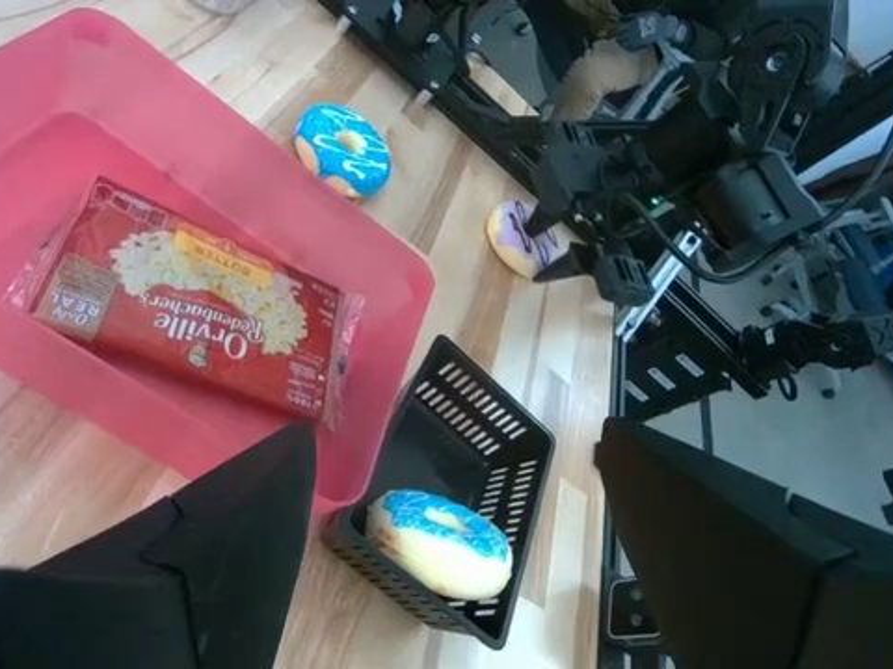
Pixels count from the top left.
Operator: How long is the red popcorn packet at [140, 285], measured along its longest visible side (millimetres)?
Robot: 175 mm
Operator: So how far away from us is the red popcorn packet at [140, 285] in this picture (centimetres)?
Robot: 32.1 cm
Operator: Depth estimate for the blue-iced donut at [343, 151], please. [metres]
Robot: 0.467 m
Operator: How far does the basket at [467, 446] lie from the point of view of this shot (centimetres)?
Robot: 43.6 cm
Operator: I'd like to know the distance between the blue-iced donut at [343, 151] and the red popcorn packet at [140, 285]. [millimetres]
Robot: 208 mm
